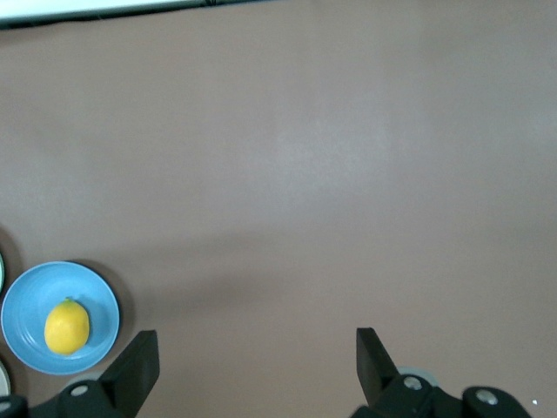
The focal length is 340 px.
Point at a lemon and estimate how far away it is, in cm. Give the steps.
Pixel: (66, 326)
Edges: (50, 312), (83, 345)
Apparent span = √((83 − 50)² + (345 − 312)²) = 47 px
Actual span ≈ 7.7 cm
Depth = focal length × actual span / apparent span = 340 × 7.7 / 47 = 55.7 cm
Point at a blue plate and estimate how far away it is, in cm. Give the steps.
Pixel: (45, 285)
Edges: (60, 261), (60, 374)
Apparent span = 374 − 261 = 113 px
Actual span ≈ 20.1 cm
Depth = focal length × actual span / apparent span = 340 × 20.1 / 113 = 60.5 cm
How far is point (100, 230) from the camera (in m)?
0.600
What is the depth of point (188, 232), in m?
0.604
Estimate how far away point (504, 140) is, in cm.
61.0
